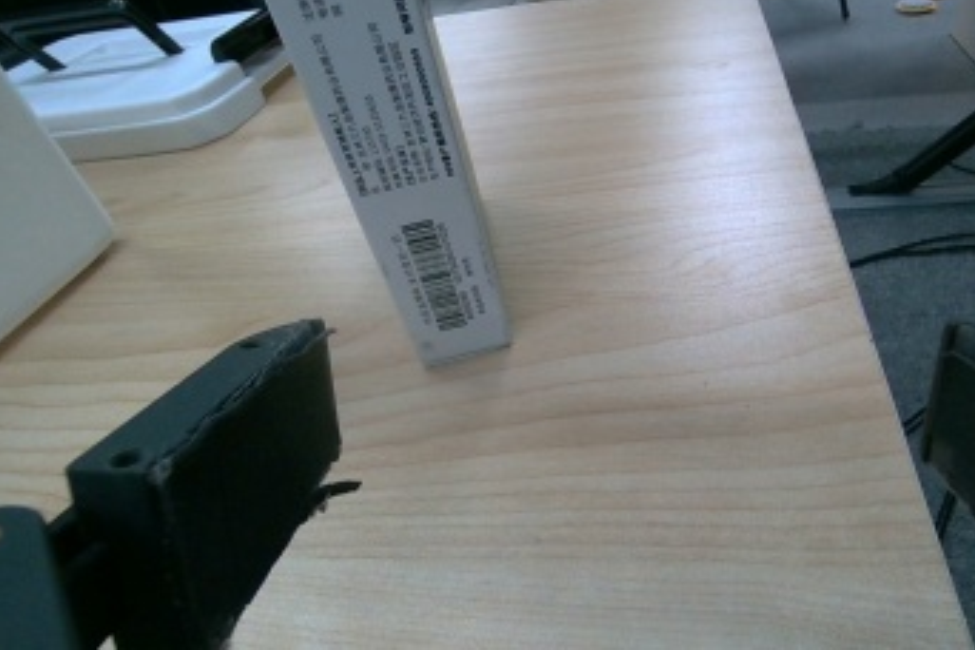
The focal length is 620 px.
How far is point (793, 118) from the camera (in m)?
0.27
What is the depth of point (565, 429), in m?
0.16
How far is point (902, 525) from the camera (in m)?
0.13
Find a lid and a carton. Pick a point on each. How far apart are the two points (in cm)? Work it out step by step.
Lid: pixel (149, 86), depth ≈ 35.7 cm
Carton: pixel (389, 152), depth ≈ 14.1 cm
Gap in the image plane ≈ 22.5 cm
Depth gap = 35.7 - 14.1 = 21.6 cm
Straight-line distance = √(gap in the image plane² + depth gap²) = √(22.5² + 21.6²) = 31.2 cm
